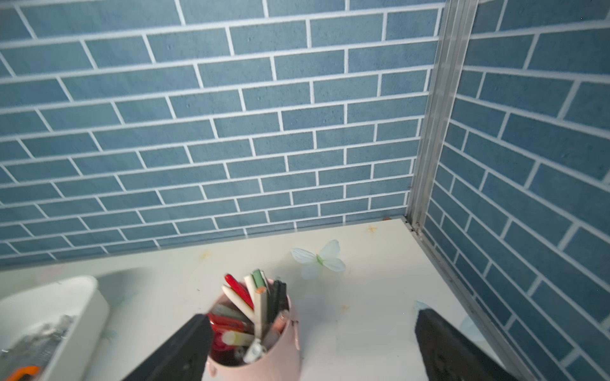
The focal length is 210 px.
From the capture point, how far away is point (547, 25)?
237 millimetres

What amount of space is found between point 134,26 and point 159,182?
268mm

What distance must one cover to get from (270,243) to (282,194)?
0.109 m

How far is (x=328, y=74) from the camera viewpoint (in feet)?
1.235

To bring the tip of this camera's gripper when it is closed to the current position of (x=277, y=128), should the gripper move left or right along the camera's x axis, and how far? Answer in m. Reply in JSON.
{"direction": "left", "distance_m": 0.057}

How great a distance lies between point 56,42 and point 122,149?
16.6 cm

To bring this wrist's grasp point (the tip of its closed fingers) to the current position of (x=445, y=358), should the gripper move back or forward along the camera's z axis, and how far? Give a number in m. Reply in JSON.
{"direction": "back", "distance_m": 0.021}

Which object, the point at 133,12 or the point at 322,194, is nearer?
the point at 133,12

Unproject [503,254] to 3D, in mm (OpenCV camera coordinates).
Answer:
(301, 84, 327)

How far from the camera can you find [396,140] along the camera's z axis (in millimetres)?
445

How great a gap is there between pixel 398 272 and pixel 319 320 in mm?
170

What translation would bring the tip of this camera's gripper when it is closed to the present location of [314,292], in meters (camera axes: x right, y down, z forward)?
(0.014, 0.109, 0.282)

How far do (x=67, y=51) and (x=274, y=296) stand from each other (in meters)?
0.472

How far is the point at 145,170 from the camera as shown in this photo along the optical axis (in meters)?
0.458

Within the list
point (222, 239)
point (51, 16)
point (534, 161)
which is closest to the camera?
point (534, 161)

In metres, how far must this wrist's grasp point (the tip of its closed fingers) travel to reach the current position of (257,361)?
0.145

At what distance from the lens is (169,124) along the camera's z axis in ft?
1.339

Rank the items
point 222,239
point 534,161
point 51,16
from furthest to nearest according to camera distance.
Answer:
1. point 222,239
2. point 51,16
3. point 534,161

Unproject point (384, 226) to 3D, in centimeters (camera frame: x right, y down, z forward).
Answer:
(18.1, 6.7, 49.8)

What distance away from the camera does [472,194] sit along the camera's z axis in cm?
37.1

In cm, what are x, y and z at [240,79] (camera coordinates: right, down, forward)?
(-11.5, -18.7, 36.8)

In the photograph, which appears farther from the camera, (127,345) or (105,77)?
(105,77)

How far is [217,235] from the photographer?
0.548 metres

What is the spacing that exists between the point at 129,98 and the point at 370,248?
1.724ft

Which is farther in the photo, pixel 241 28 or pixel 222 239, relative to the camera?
pixel 222 239

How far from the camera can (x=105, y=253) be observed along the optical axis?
521 mm

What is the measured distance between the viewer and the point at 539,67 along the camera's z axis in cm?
24.9
